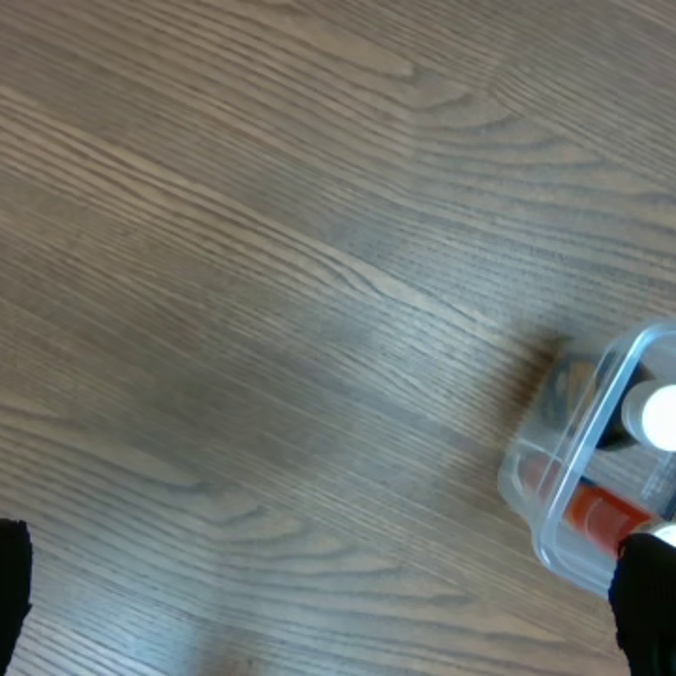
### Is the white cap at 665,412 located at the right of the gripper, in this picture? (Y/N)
Y

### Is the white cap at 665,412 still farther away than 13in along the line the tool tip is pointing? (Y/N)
N

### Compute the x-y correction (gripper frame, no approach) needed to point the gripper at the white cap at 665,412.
5.9in right, then 2.8in down

